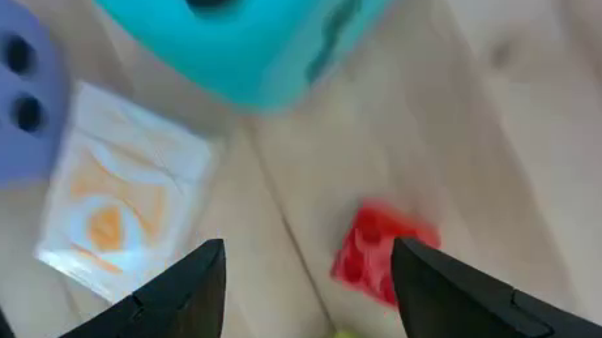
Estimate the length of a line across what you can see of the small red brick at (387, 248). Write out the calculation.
Real span ~ 3.4 cm
Opposite edges: (366, 294), (404, 215)
Span in pixels = sqrt((404 - 366)**2 + (294 - 215)**2) = 88 px
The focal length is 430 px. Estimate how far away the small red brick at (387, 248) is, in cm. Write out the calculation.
Distance from the camera = focal length * real span / span in pixels = 430 * 3.4 / 88 = 16.6 cm
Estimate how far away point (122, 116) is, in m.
0.181
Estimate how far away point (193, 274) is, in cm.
8.4
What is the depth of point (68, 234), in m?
0.198
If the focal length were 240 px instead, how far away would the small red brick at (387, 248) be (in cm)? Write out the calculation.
Distance from the camera = focal length * real span / span in pixels = 240 * 3.4 / 88 = 9.3 cm
